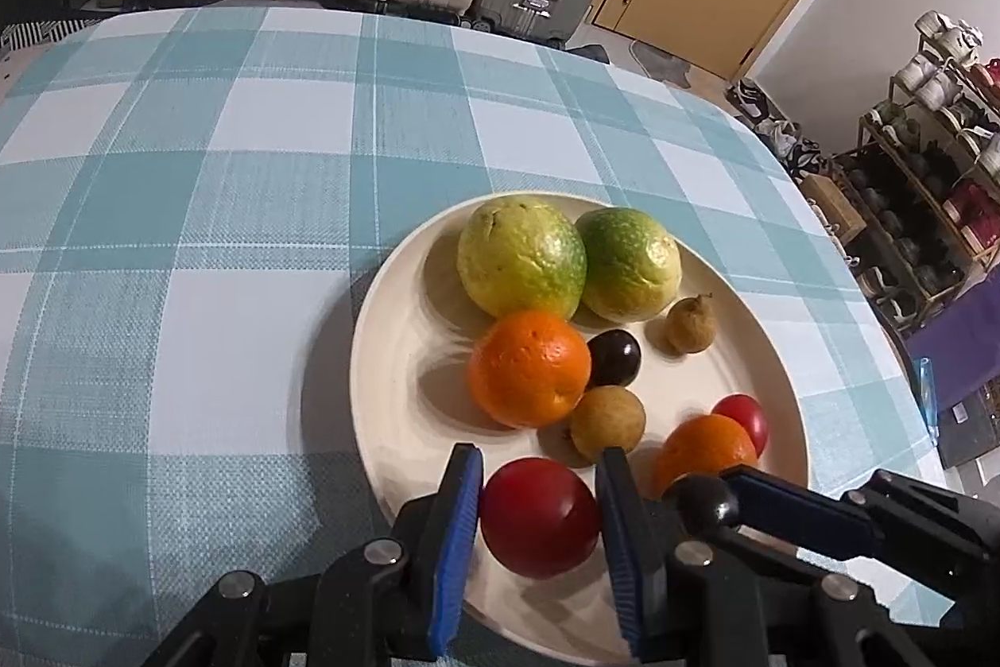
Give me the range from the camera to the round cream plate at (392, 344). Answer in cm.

15.7cm

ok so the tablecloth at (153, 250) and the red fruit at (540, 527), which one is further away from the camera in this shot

the tablecloth

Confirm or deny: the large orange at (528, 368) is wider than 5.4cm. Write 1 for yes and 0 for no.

0

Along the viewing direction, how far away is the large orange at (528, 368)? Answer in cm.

14.4cm

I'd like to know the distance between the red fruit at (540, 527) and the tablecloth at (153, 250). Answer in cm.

17.4cm

